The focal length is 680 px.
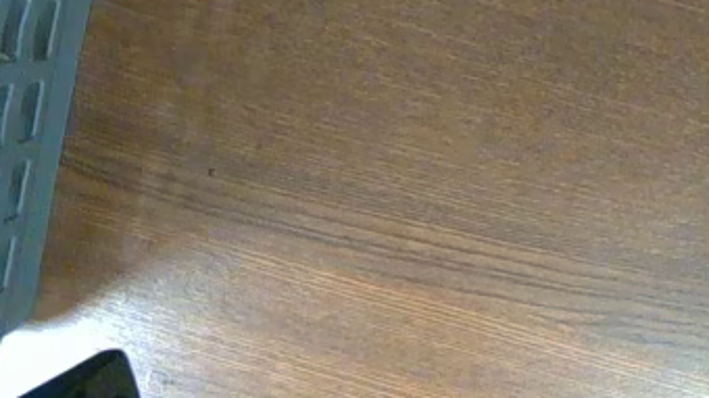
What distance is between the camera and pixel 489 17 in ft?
1.063

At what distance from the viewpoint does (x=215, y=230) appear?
375 millimetres

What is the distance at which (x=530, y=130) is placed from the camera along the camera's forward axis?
32.9cm

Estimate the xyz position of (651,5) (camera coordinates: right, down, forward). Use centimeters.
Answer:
(14.4, -9.4, 30.5)

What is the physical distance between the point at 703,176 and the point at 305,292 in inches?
8.42

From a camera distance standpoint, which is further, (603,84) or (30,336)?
(30,336)

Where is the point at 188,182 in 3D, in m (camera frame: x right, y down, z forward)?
(-0.084, -0.009, 0.373)

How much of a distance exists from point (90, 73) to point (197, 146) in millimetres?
66

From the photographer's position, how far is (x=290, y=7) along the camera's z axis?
345 mm

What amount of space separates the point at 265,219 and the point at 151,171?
6.5 centimetres

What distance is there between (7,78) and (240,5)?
0.107 meters

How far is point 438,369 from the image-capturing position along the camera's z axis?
14.28 inches

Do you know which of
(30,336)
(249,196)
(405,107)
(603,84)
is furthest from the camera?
(30,336)

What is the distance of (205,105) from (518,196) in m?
0.167

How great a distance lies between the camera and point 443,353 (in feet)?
1.183

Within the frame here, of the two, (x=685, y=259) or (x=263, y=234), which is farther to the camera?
(x=263, y=234)

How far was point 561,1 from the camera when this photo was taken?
12.39 inches

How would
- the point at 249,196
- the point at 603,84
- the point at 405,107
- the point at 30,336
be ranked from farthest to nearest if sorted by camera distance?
1. the point at 30,336
2. the point at 249,196
3. the point at 405,107
4. the point at 603,84

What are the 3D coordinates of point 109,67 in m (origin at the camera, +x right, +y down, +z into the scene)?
(-0.124, -0.068, 0.371)

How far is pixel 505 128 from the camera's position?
332mm

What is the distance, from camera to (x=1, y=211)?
33.5 cm

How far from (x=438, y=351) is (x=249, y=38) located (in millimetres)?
189

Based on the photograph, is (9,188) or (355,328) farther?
(355,328)
